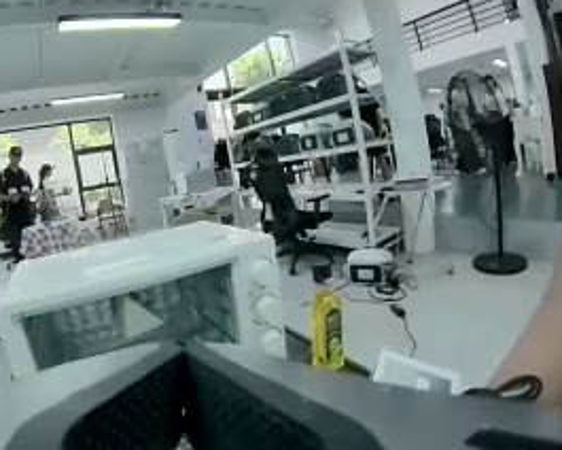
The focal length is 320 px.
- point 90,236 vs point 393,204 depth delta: 1.1 m
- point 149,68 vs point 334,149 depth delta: 1.1 m
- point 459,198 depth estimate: 3.2 m
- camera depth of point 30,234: 2.8 m
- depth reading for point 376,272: 2.5 m
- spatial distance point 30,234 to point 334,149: 3.3 m
